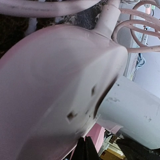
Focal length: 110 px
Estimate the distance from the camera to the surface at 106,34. Roughly 6.6 centimetres
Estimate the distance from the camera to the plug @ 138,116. Roughly 5.0 centimetres
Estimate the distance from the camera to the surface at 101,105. Roughly 6.2 centimetres
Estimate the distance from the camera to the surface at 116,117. Roughly 5.7 centimetres
